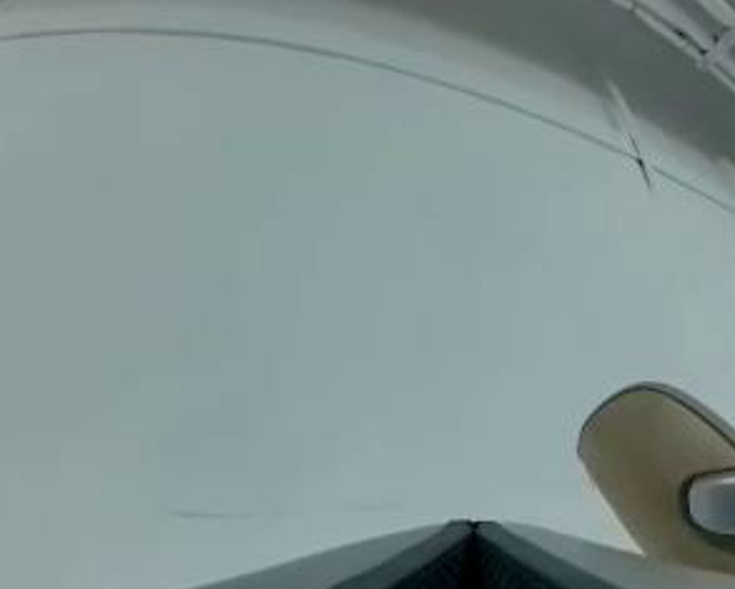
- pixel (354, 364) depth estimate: 61.9 centimetres
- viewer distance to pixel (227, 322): 61.2 centimetres
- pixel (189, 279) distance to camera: 63.1 centimetres
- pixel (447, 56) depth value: 117.3 centimetres
